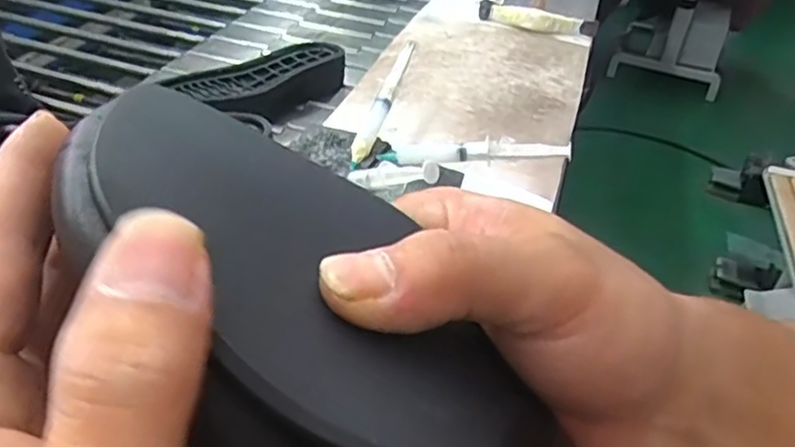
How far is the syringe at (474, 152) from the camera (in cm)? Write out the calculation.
Endpoints: (377, 156), (572, 147)
Actual span ≈ 16.4 cm
Span in pixels = √((572 − 377)² + (156 − 147)²) = 195 px
Focal length ≈ 670 px
Distance from the camera = focal length × actual span ÷ span in pixels = 670 × 16.4 ÷ 195 = 56.3 cm
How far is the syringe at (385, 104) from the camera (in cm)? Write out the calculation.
Endpoints: (409, 41), (353, 169)
Actual span ≈ 13.0 cm
Span in pixels = √((409 − 353)² + (169 − 41)²) = 140 px
Distance from the camera = focal length × actual span ÷ span in pixels = 670 × 13.0 ÷ 140 = 62.2 cm
